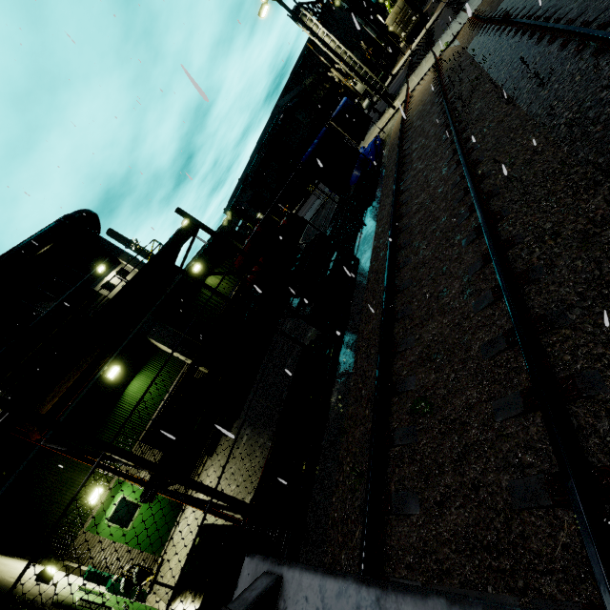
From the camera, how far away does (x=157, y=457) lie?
37.0ft

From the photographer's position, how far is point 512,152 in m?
5.49

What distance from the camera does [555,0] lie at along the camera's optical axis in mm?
7531

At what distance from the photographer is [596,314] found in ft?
9.18

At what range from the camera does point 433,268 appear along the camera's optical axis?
5.51m

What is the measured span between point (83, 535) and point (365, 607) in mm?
11895

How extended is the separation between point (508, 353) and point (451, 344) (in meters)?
0.83

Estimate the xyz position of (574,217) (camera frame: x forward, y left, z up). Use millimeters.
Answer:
(3629, -3204, 1038)

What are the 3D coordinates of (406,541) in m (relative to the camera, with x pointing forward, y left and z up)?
(3.11, -1.03, -2.41)

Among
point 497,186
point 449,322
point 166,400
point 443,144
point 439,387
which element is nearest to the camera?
point 439,387

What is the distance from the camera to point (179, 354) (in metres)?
13.4

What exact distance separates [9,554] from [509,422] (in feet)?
41.4

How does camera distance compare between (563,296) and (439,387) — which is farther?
(439,387)

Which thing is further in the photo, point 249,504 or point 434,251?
point 434,251

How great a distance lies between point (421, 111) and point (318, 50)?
65.8 meters

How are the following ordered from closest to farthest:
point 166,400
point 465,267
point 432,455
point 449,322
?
point 432,455, point 449,322, point 465,267, point 166,400

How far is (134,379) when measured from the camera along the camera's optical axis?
12.1m

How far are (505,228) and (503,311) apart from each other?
1.51m

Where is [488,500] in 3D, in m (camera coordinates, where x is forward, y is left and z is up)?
(2.69, -1.62, -1.73)

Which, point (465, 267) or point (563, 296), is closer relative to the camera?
point (563, 296)

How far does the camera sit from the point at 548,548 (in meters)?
2.19

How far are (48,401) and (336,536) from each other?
4953mm

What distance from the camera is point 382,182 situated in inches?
499
